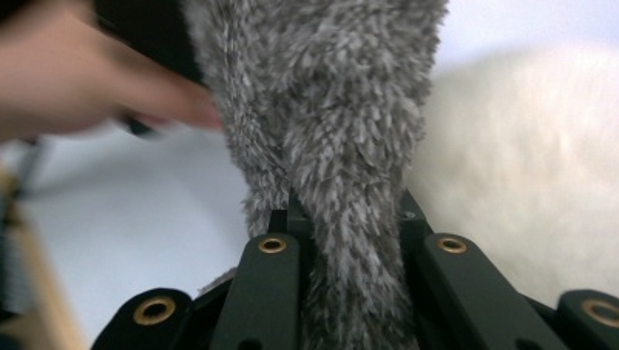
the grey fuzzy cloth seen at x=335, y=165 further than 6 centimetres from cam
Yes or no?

yes

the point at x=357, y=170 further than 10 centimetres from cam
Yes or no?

no

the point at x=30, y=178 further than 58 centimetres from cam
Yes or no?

no

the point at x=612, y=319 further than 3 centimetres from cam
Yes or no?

yes

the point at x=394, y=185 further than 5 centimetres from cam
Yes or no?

yes

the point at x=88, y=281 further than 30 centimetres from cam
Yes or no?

no

